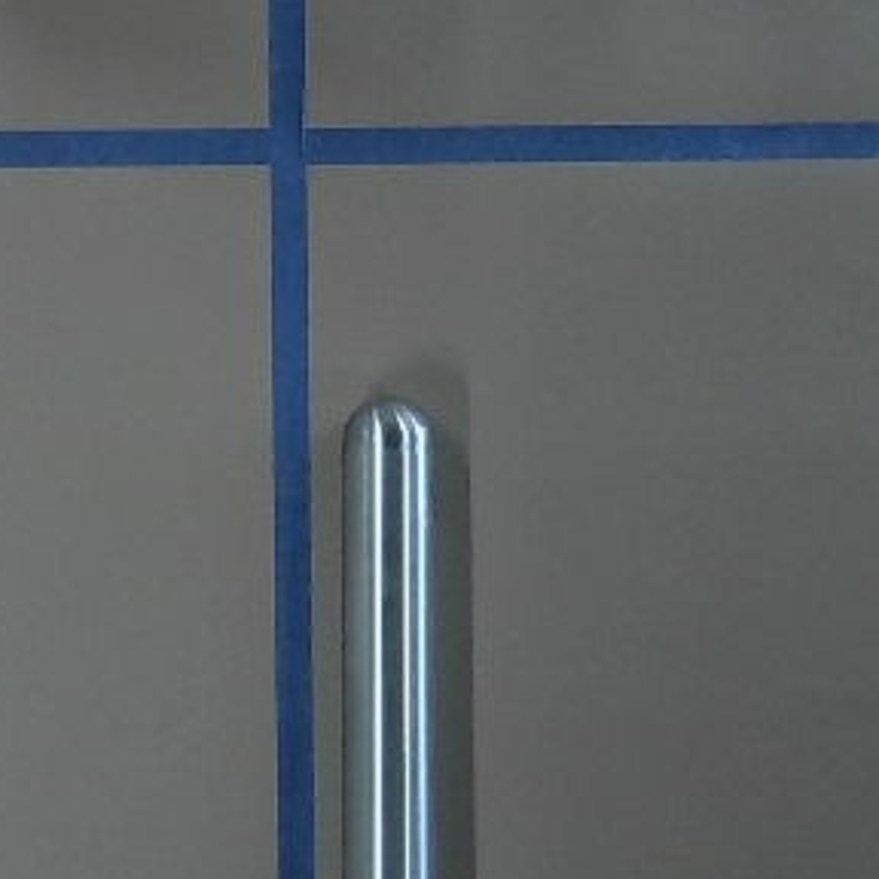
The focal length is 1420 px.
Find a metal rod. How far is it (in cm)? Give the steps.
Pixel: (386, 447)
Endpoints: (346, 734), (431, 734)
Size in the image = 431 - 346 = 85 px
Physical size ≈ 2.3 cm
Distance from the camera = focal length × physical size / size in the image = 1420 × 2.3 / 85 = 38.4 cm
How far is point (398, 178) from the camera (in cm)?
38.2
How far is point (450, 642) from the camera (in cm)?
38.0
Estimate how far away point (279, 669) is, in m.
0.38
